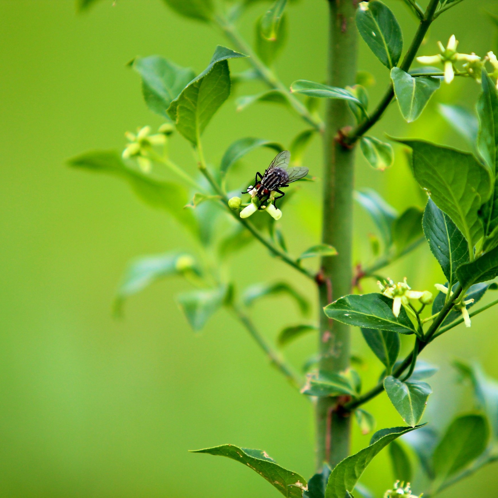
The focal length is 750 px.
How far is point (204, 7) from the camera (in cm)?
17.9
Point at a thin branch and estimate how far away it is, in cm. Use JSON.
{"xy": [266, 72], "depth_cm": 17.2}
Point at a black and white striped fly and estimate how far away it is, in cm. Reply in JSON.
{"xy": [276, 179], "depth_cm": 14.8}
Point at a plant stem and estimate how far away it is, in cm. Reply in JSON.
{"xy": [247, 222], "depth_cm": 14.7}
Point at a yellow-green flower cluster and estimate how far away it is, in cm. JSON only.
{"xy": [145, 144], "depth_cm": 15.4}
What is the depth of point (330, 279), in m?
0.161
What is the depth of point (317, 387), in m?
0.144
